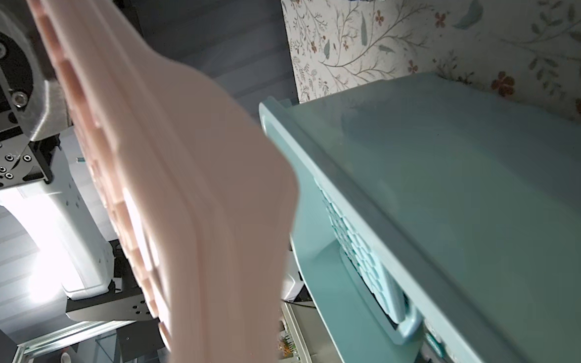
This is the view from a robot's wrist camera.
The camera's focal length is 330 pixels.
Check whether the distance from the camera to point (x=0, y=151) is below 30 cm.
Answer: Yes
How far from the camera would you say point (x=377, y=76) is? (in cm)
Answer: 40.7 cm
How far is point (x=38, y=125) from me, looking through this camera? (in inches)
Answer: 5.1 in
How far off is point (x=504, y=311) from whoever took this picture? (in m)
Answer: 0.121 m
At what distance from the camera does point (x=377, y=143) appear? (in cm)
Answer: 21.8 cm
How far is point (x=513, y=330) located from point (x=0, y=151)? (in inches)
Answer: 11.4 in
